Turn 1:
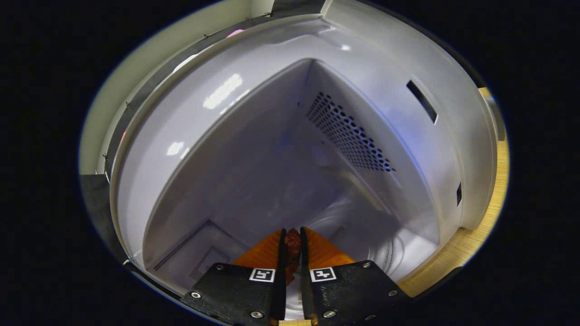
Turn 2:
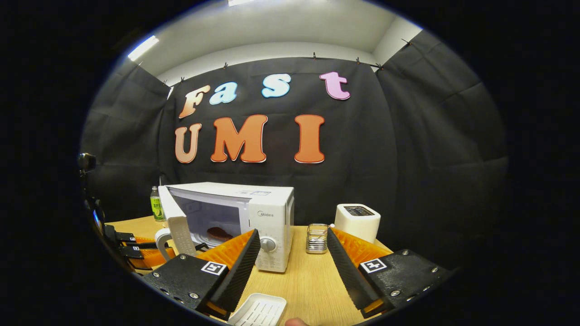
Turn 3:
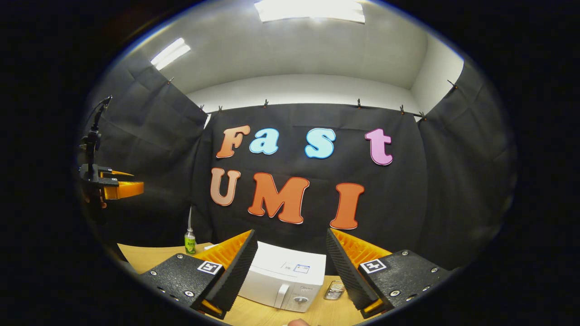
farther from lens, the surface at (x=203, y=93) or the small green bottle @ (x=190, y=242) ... the surface at (x=203, y=93)
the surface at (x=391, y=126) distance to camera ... 75.5 centimetres
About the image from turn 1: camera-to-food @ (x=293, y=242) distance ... 10.1 centimetres
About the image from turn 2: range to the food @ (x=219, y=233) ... 42.0 centimetres
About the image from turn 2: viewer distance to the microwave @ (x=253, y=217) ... 25.8 centimetres
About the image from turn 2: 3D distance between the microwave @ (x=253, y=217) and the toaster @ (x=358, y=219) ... 26.6 centimetres
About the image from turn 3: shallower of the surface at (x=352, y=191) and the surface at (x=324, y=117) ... the surface at (x=352, y=191)
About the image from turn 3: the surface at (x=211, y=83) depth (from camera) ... 228.3 centimetres
